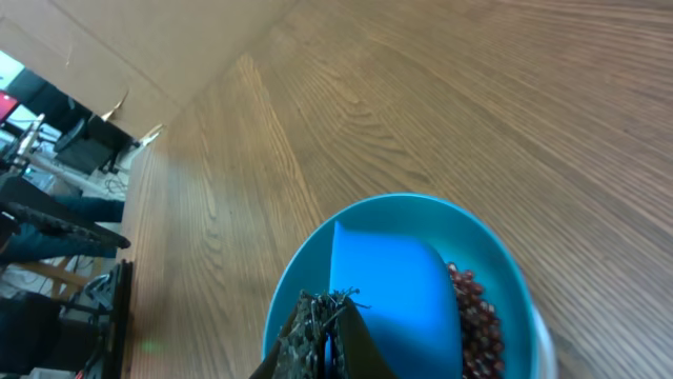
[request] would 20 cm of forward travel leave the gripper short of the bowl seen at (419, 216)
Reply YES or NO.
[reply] NO.
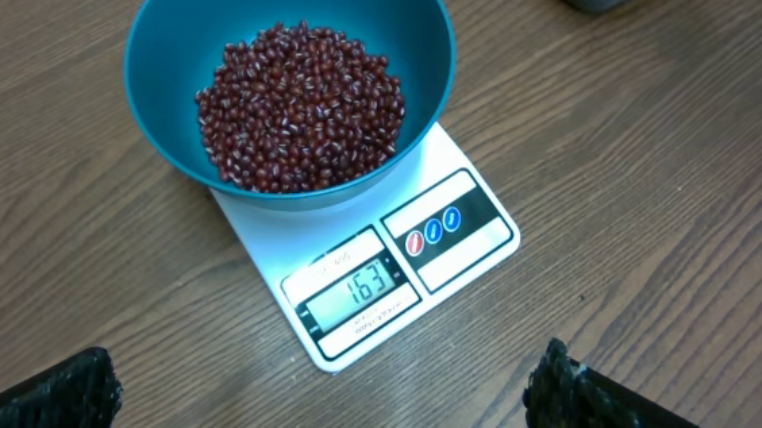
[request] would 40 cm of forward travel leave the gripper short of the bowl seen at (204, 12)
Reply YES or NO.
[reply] NO.
